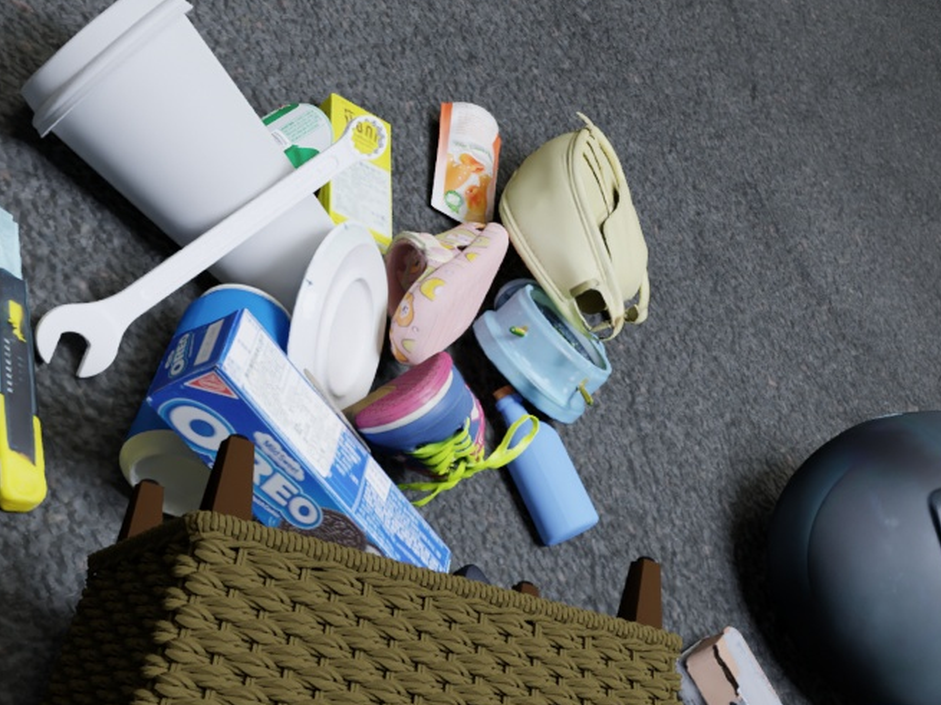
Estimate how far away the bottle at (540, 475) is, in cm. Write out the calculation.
Edges: (504, 385), (573, 538)
Real span across the line of sight: about 13.4 cm
Span in the image = sqrt((573 - 504)^2 + (538 - 385)^2) = 168 px
Focal length: about 1320 px
Distance = focal length * real span / span in the image = 1320 * 13.4 / 168 = 105.3 cm
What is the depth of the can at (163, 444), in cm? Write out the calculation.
Edges: (277, 301), (164, 512)
Real span across the line of sight: about 15.2 cm
Span in the image = sqrt((277 - 164)^2 + (512 - 301)^2) = 239 px
Distance = focal length * real span / span in the image = 1320 * 15.2 / 239 = 83.9 cm
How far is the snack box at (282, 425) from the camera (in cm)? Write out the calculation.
Edges: (219, 320), (447, 573)
Real span across the line of sight: about 20.3 cm
Span in the image = sqrt((447 - 219)^2 + (573 - 320)^2) = 341 px
Distance = focal length * real span / span in the image = 1320 * 20.3 / 341 = 78.6 cm
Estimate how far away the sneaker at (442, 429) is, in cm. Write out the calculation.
Edges: (413, 502), (534, 417)
Real span across the line of sight: about 10.0 cm
Span in the image = sqrt((534 - 413)^2 + (502 - 417)^2) = 148 px
Distance = focal length * real span / span in the image = 1320 * 10.0 / 148 = 89.2 cm
